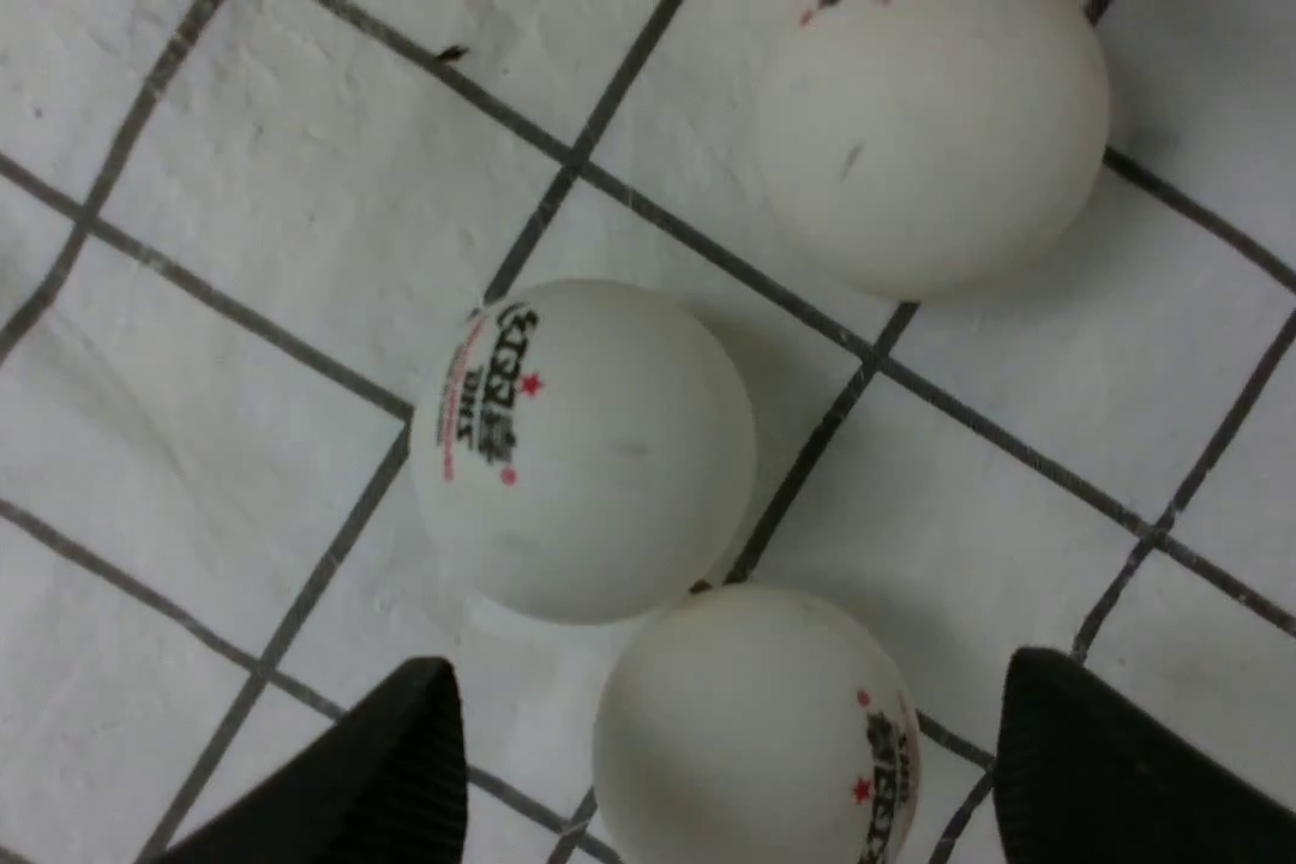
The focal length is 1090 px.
To fit around the ball located at x=581, y=442, the fingers should spread 3.8 cm.
